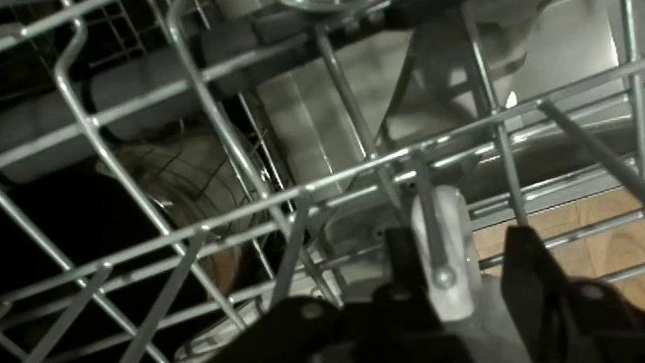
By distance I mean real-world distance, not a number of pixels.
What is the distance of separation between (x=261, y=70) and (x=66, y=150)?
7.2cm

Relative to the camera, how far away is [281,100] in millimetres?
635

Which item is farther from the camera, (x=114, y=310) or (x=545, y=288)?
(x=114, y=310)

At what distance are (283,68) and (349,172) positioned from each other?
4.0cm

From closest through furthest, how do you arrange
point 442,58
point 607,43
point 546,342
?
point 546,342 → point 442,58 → point 607,43

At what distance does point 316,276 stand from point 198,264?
4.5 cm

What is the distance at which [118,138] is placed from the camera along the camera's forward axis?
0.691 ft

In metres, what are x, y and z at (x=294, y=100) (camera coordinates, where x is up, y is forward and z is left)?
(0.083, 0.634, 0.028)

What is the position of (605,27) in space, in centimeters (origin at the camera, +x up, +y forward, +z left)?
(15.0, 59.1, -27.6)

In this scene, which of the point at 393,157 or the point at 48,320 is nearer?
the point at 393,157

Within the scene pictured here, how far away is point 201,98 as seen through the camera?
0.634 feet

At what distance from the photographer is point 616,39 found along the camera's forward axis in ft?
1.950

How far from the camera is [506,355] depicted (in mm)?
154

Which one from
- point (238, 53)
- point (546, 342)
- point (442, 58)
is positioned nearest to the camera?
point (546, 342)

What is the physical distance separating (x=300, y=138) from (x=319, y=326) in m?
0.537

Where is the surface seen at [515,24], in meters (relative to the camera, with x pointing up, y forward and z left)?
(0.059, 0.228, -0.072)

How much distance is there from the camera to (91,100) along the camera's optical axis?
0.205m

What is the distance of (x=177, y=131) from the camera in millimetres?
575

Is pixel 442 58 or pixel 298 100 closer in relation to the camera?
pixel 442 58

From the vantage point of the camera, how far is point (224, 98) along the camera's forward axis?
0.675 ft

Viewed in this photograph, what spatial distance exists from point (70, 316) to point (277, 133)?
1.517 ft

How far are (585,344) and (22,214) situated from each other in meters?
0.184

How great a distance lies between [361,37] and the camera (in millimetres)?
194
